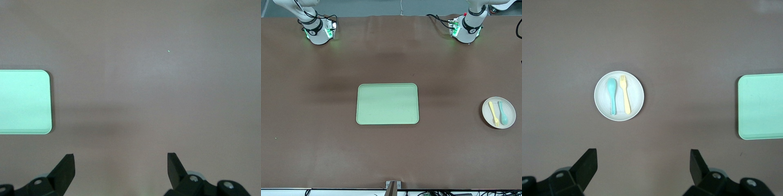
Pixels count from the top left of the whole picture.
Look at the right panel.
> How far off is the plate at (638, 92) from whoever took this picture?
approximately 25.2 in
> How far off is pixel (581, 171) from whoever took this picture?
approximately 4.7 in
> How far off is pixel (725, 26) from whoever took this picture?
approximately 24.7 in
